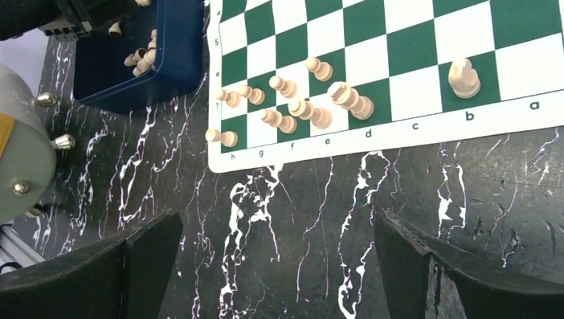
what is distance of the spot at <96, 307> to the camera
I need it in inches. 3.4
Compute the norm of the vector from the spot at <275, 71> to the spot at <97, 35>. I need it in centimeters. 31.4
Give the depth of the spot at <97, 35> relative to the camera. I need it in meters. 0.507
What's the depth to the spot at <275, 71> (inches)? 13.6
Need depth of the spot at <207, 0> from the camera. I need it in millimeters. 424
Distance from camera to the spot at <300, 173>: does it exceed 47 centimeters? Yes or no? no
